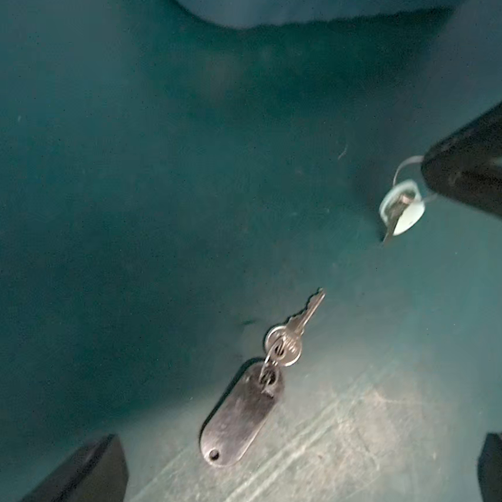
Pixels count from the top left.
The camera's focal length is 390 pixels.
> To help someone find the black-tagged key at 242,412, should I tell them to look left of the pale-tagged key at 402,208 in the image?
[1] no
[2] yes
2
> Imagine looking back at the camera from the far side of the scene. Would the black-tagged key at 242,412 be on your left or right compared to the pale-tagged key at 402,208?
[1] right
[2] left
1
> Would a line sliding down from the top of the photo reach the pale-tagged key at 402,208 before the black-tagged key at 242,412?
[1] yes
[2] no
1
